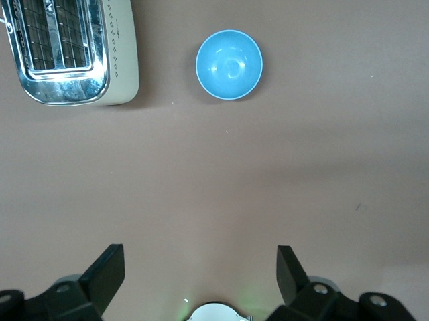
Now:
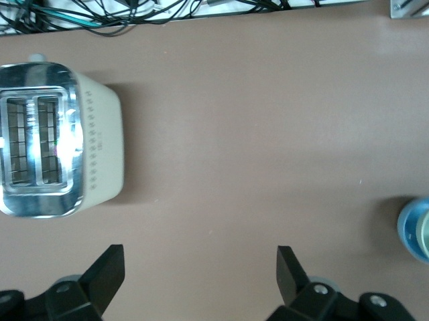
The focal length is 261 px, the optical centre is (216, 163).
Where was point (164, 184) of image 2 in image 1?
[179, 87]
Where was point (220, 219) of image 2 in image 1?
[235, 120]
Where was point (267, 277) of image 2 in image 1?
[279, 175]
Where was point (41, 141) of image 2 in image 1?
[59, 23]
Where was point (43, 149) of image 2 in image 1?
[61, 32]
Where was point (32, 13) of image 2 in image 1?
out of view
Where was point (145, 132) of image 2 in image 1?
[157, 31]
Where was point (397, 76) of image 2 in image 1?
out of view
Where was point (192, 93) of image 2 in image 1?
out of view
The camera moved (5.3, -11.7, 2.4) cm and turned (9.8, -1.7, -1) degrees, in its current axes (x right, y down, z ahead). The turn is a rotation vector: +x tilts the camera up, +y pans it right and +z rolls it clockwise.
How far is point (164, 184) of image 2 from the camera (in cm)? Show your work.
In image 1: (179, 87)
Lens distortion: small
Corrected for the turn = (179, 87) rotated by (-9.8, 1.7, 1) degrees = (189, 133)
Shift in y = 133 - 184 = -51 px
Pixels from centre = 133 - 163 = -30 px
Depth = (focal length · move down - pixels from centre · move ahead) / shift = (261 · (-11.7) - (-30) · 2.4) / (-51) = (-3053.7 - (-72)) / (-51) = -2981.7 / (-51) = 58.5 cm
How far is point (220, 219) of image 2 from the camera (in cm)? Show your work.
In image 1: (235, 120)
Lens distortion: small
Corrected for the turn = (235, 120) rotated by (-9.8, 1.7, 1) degrees = (243, 165)
Shift in y = 165 - 219 = -54 px
Pixels from centre = 165 - 163 = 2 px
Depth = (focal length · move down - pixels from centre · move ahead) / shift = (261 · (-11.7) - 2 · 2.4) / (-54) = (-3053.7 - 4.8) / (-54) = -3058.5 / (-54) = 56.6 cm
